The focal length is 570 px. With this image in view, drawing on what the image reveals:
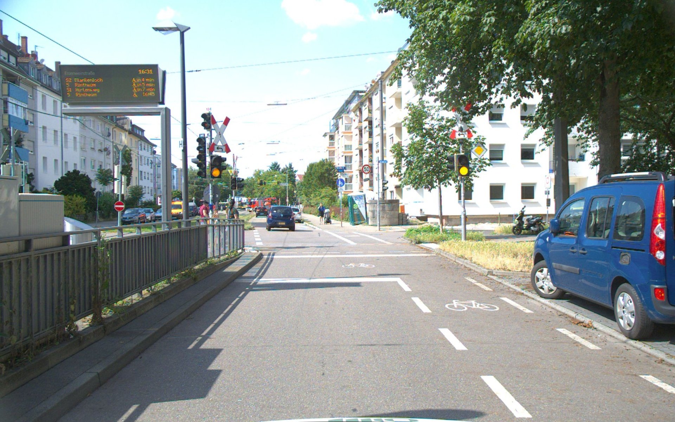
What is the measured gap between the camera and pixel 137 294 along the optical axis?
776 centimetres

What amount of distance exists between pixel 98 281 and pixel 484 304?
5.53 m

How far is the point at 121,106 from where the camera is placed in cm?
969

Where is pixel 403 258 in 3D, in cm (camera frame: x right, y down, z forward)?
(167, 135, 1574)

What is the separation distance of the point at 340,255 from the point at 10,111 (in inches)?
1882

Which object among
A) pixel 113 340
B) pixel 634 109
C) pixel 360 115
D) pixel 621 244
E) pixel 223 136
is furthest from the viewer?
pixel 360 115

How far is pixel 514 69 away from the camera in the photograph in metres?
12.0

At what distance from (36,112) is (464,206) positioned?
45.7 metres

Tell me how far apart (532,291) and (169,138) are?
6.77m

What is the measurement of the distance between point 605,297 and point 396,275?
5344 mm

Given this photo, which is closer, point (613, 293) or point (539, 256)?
point (613, 293)

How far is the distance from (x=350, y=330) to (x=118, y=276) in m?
2.84

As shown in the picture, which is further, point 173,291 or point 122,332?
point 173,291

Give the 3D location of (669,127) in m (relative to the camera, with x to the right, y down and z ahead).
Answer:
(11.78, -2.75, 20.50)

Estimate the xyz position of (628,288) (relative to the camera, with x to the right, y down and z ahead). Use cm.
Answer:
(335, 91, 668)

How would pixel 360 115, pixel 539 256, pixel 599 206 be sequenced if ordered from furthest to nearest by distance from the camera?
pixel 360 115 > pixel 539 256 > pixel 599 206

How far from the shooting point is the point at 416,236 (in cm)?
2230

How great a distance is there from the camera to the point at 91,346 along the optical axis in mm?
5530

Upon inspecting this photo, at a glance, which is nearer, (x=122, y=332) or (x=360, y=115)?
(x=122, y=332)

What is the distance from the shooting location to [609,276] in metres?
7.00

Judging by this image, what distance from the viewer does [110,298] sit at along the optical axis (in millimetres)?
6285

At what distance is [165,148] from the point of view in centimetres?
958

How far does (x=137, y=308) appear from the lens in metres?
6.93
